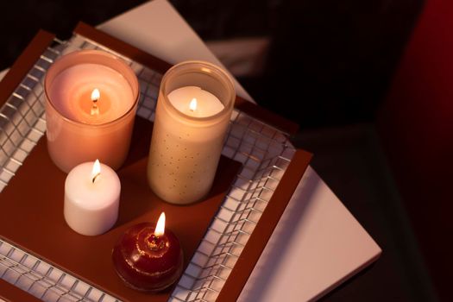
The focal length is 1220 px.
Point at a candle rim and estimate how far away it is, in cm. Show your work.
Position in the image: (69, 66)
Opposite edges: (44, 77), (139, 92)
Size in pixels = sqrt((139 - 44)^2 + (92 - 77)^2) = 96 px
Real size: about 8.3 cm
Distance from the camera = focal length * real size / size in pixels = 1220 * 8.3 / 96 = 105.5 cm
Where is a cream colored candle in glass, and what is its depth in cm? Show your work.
Position in the image: (189, 130)
Opposite edges: (173, 203), (203, 63)
Size in pixels = sqrt((203 - 173)^2 + (203 - 63)^2) = 143 px
Real size: about 12.1 cm
Distance from the camera = focal length * real size / size in pixels = 1220 * 12.1 / 143 = 103.2 cm
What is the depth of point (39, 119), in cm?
110.8
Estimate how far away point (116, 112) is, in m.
1.04
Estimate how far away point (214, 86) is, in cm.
104.0
